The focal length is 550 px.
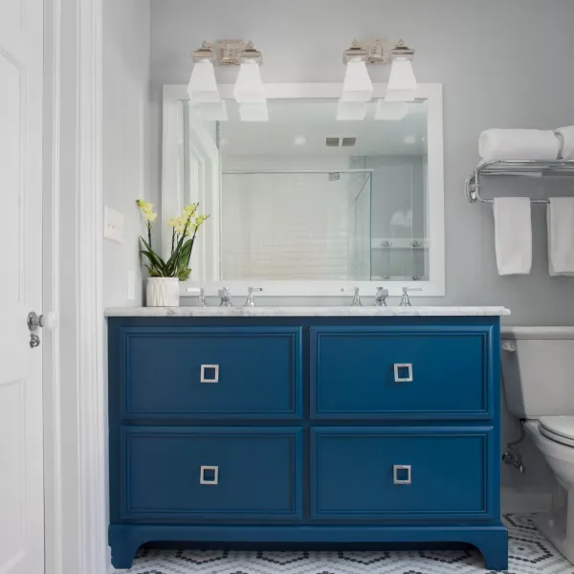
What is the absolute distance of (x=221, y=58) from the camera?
231 cm

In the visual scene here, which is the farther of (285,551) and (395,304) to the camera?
(395,304)

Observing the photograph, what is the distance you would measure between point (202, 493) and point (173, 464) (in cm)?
13

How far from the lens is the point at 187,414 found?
1823 millimetres

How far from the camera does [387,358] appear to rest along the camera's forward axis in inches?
71.7

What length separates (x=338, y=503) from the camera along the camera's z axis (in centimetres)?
182

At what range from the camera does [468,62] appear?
2.33 m

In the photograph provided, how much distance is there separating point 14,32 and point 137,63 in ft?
2.52

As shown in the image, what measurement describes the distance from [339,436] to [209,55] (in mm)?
1585

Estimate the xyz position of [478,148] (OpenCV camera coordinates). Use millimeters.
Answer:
(801, -577, 2291)

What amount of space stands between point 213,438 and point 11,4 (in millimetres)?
1382

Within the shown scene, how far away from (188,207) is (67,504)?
1.15 meters

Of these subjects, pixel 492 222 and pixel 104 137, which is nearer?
pixel 104 137

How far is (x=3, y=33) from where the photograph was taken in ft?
4.51

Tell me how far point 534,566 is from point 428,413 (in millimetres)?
631

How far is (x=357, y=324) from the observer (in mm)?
1824

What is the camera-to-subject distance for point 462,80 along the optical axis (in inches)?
91.7

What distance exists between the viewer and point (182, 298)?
2326 mm

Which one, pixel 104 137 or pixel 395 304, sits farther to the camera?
pixel 395 304

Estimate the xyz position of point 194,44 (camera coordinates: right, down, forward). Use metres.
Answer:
(-0.40, -1.04, 2.35)

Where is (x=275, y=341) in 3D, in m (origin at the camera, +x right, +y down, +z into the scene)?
(-0.04, 0.18, 1.82)
